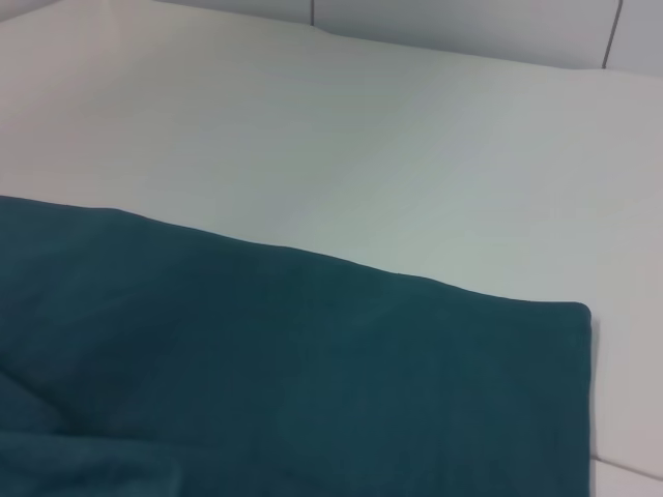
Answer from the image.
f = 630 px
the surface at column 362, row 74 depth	75.4 cm
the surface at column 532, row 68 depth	76.8 cm
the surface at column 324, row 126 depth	63.4 cm
